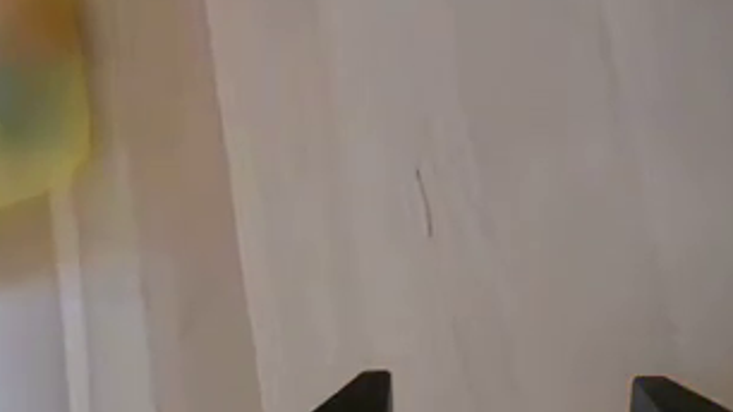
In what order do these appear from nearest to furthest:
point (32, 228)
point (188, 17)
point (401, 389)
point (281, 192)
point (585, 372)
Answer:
point (585, 372) < point (401, 389) < point (281, 192) < point (188, 17) < point (32, 228)

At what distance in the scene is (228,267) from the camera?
0.282 metres

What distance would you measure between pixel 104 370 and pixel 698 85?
0.237 meters

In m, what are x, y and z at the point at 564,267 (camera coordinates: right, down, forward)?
(0.057, 0.018, 0.220)

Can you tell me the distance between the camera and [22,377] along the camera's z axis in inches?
12.94

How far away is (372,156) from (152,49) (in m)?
0.113

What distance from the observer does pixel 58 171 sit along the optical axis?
0.327 metres

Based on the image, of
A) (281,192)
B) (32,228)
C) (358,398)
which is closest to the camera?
(358,398)

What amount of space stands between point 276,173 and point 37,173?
11.0 cm

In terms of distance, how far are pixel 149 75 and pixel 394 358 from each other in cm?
15.3

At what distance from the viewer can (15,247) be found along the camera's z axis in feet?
1.120

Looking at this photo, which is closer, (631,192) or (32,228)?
(631,192)

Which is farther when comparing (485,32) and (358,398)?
(485,32)

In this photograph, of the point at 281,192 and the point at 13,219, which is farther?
the point at 13,219

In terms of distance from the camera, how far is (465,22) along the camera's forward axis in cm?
24.8

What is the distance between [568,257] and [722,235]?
0.138 feet

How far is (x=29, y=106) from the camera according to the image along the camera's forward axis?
29.9 centimetres

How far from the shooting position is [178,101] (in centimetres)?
30.5

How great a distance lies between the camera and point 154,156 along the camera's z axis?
1.010 ft

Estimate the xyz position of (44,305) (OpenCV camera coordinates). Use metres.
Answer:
(-0.133, 0.042, 0.328)

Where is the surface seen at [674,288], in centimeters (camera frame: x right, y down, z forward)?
(8.4, 2.2, 20.4)

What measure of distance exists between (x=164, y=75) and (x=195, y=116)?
0.079 ft

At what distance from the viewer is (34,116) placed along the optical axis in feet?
0.986
